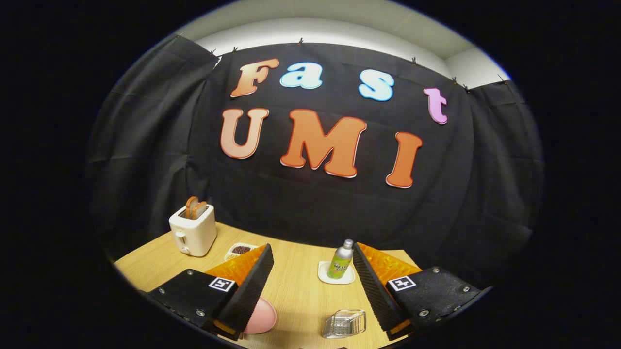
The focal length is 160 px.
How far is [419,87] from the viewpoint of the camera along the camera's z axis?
2.103 feet

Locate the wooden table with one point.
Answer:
[296,285]

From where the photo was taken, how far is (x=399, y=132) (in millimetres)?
687

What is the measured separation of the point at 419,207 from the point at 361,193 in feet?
1.211

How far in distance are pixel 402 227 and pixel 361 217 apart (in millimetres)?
270

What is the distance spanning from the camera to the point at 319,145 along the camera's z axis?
28.60 inches

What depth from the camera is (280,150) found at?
752 mm

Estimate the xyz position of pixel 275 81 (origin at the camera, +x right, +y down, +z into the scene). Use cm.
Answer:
(-21.5, -63.6, 69.8)

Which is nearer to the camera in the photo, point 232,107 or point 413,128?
point 413,128

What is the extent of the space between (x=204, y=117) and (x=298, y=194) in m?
0.828

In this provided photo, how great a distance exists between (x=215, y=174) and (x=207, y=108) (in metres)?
0.506

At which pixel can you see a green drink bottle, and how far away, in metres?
[340,260], 0.428 metres

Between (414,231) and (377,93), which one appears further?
(414,231)

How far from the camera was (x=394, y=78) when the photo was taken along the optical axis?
0.648m

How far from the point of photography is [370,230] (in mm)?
765

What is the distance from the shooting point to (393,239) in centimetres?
76.3

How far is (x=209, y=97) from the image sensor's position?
73.1cm

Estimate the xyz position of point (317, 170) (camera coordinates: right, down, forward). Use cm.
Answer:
(1.2, -5.5, 74.9)

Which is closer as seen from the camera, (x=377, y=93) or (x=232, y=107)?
(x=377, y=93)

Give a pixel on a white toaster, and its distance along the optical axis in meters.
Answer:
[192,231], 0.381 meters

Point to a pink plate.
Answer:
[262,315]

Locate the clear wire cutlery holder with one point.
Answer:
[344, 323]
